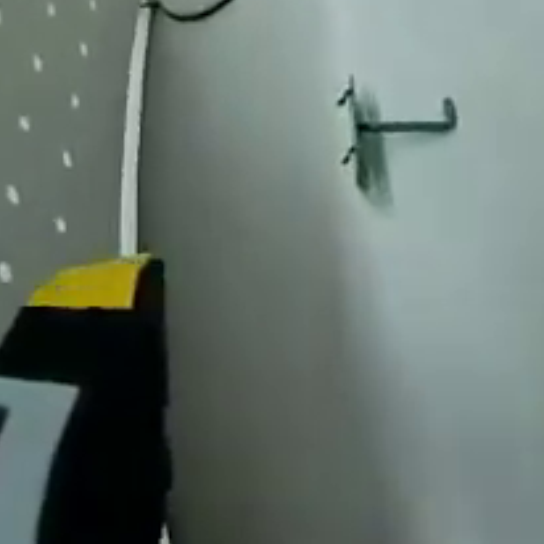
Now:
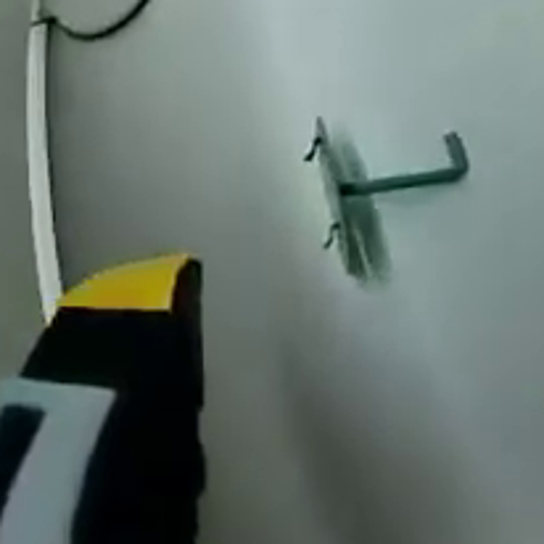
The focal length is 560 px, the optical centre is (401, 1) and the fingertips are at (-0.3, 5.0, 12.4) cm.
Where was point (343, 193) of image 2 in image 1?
[360, 129]
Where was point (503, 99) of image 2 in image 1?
[506, 87]
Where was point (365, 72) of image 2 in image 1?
[398, 51]
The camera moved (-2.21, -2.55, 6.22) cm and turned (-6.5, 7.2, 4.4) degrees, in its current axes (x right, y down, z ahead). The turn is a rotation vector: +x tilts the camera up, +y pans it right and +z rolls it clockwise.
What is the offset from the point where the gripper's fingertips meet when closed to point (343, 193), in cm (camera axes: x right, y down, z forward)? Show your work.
Same point in image 1: (360, 129)
Lens distortion: small
With the camera's turn undone = (360, 129) rotated by (6.5, -7.2, -4.4) degrees = (297, 70)
Disparity in y = 70 − 193 = -123 px
Pixels from centre = 70 − 1 = 69 px
Depth = (focal length × move down − pixels from centre × move ahead) ÷ disparity = (560 × (-2.55) − 69 × 6.22) ÷ (-123) = (-1428 − 429.18) ÷ (-123) = -1857.18 ÷ (-123) = 15.1 cm
Right of the camera ≈ -1.7 cm
Down from the camera ≈ 5.4 cm
Offset = (right, down, depth) − fingertips = (-1.7, 5.4, 15.1) − (-0.3, 5.0, 12.4) = (-1.4, 0.4, 2.7) cm
Between the fingers? no
